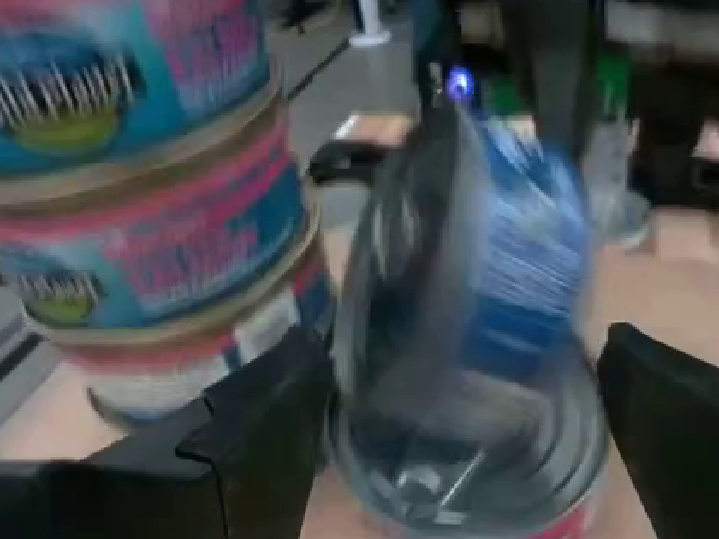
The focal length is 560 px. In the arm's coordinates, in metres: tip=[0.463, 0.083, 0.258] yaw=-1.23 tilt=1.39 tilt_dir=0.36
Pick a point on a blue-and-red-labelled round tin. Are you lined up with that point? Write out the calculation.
Blue-and-red-labelled round tin: pixel (129, 242)
Spot straight below the gripper: (461, 353)
Offset right in the image ≈ -0.067 m
Offset up in the image ≈ 0.015 m
Image right, in the arm's axes = (cos(yaw), sin(yaw)) = (cos(-1.23), sin(-1.23)) = (0.334, -0.942)
Image up, in the arm's axes = (-sin(yaw), cos(yaw)) = (0.942, 0.334)
Move = offset right × image right + offset up × image up = -0.067 × (0.334, -0.942) + 0.015 × (0.942, 0.334) = (-0.008, 0.068) m
New position = tip + move = (0.463, 0.083) + (-0.008, 0.068) = (0.455, 0.151) m
Distance to move = √((-0.008)² + 0.068²) = 0.068 m
Lined up (within 0.02 m)? 0.068 ≥ 0.02, so no
